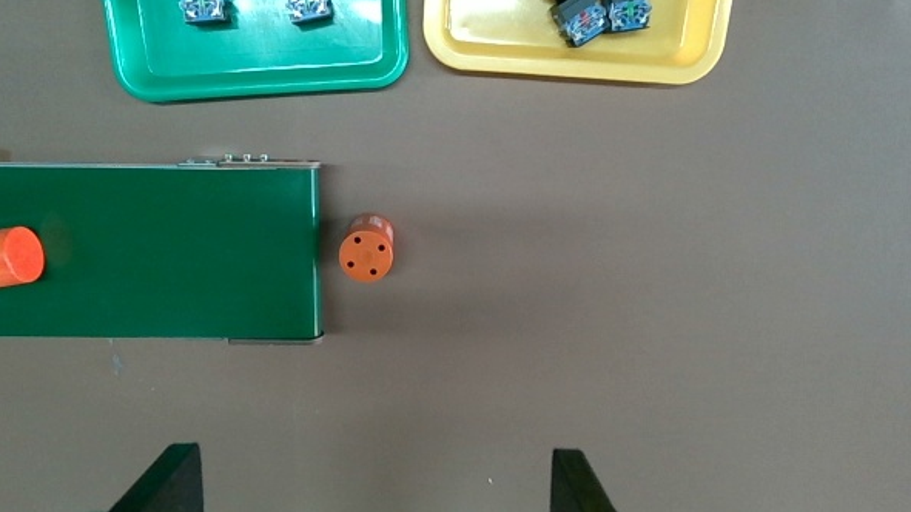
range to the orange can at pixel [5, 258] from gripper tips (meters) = 0.444
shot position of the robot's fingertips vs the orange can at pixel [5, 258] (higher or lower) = lower
